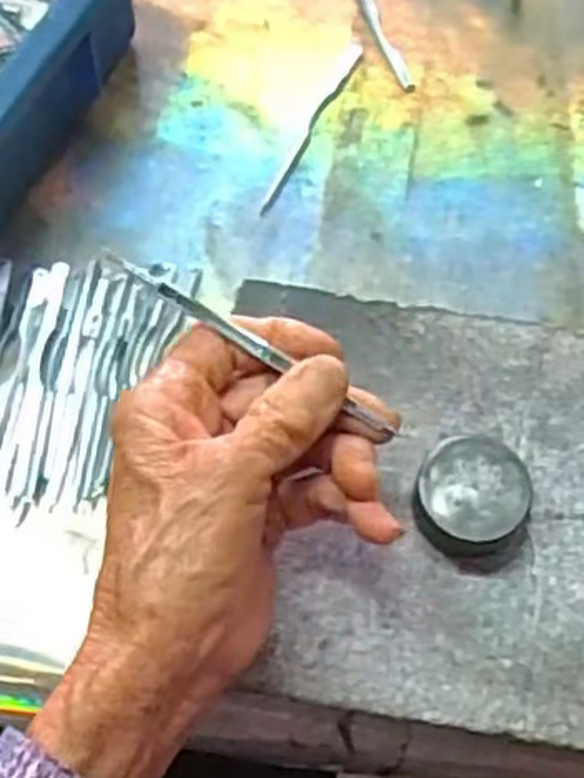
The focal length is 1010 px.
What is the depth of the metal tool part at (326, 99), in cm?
48.0
